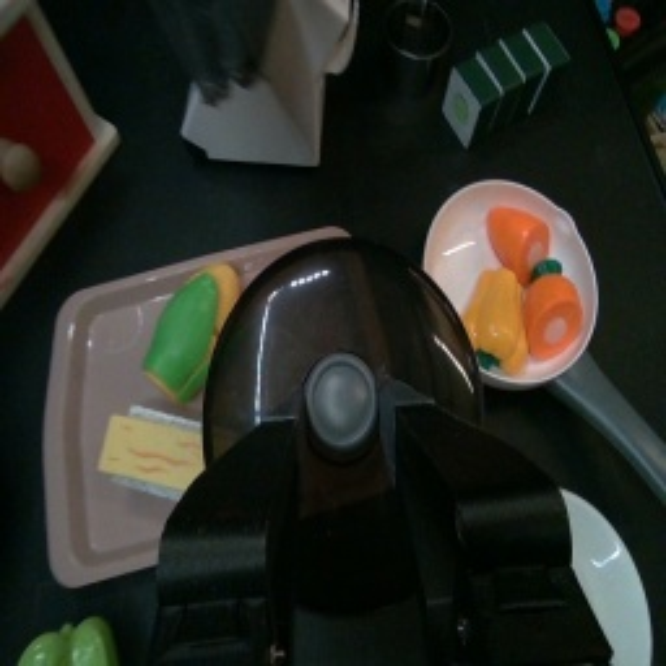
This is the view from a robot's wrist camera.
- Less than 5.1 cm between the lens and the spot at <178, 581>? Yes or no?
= No.
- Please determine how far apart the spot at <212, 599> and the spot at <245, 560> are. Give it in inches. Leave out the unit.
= 0.3
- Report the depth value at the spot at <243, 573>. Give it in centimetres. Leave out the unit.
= 7.0
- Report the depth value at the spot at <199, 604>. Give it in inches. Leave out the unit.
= 2.7
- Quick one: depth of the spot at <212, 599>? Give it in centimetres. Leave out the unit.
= 7.0
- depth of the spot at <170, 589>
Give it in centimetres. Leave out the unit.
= 7.0
